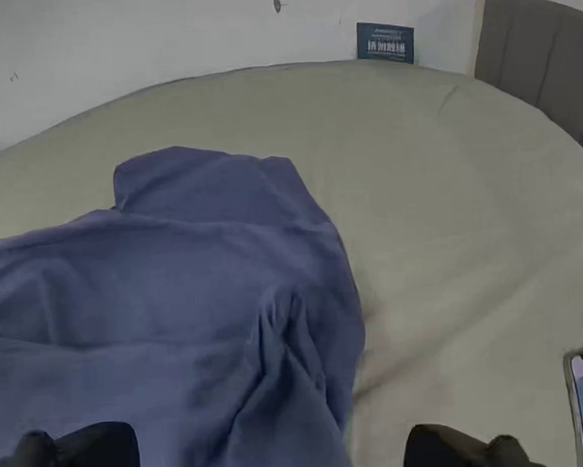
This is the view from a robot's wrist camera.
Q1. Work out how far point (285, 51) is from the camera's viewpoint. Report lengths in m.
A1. Close to 0.770 m.

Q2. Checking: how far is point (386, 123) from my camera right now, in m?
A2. Its depth is about 0.416 m.

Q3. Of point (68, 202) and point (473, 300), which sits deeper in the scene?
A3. Point (68, 202), it's more distant.

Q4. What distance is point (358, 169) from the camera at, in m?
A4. The camera is 0.331 m from point (358, 169).

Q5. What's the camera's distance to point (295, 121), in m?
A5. 0.439 m.

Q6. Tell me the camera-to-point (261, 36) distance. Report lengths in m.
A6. Roughly 0.738 m.

